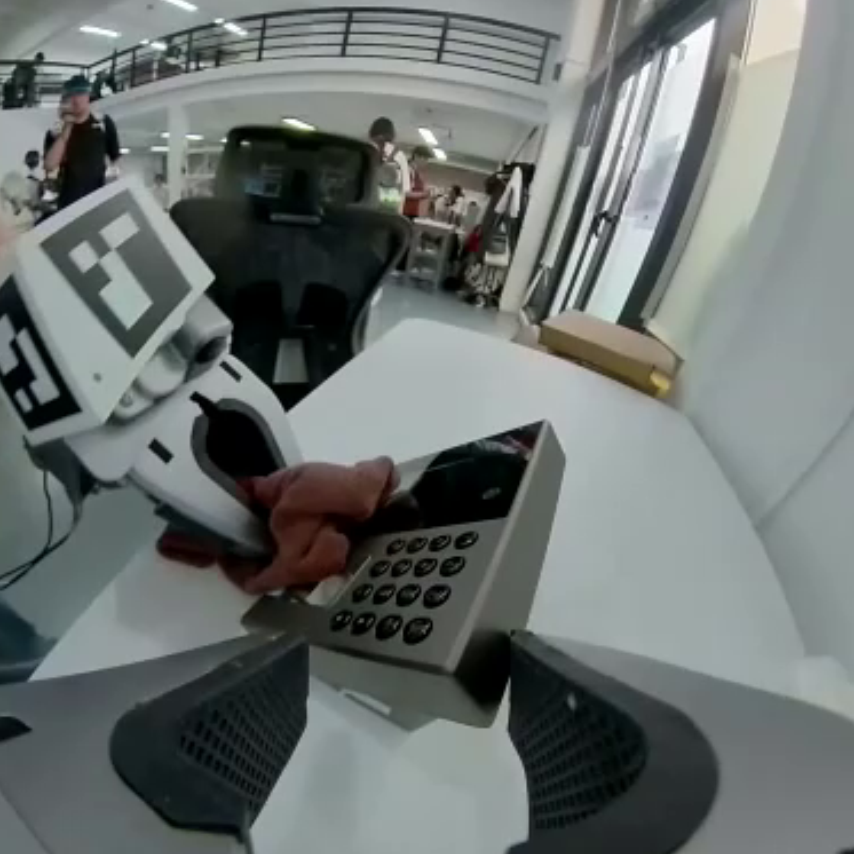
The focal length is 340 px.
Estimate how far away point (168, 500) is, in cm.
13.8
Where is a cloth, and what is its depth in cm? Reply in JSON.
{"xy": [314, 502], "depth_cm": 16.2}
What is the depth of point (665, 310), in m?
1.160
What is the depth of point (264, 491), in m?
0.175
